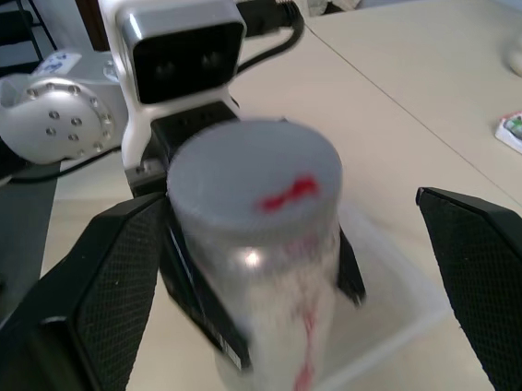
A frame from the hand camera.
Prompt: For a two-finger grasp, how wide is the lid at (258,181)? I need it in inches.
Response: 1.9 inches

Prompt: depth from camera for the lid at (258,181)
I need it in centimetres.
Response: 10.1 centimetres

